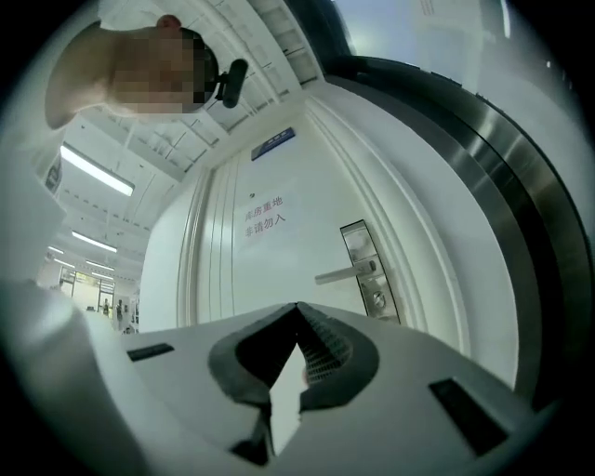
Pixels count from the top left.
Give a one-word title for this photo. Doorway
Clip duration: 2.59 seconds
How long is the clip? The clip is 2.59 seconds long.
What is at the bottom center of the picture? It is a gripper with dark, textured jaws.
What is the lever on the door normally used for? It is used to unlatch and open the door.
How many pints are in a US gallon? Eight pints
The white door @ (232, 278) — depth? roughly 0.520 meters
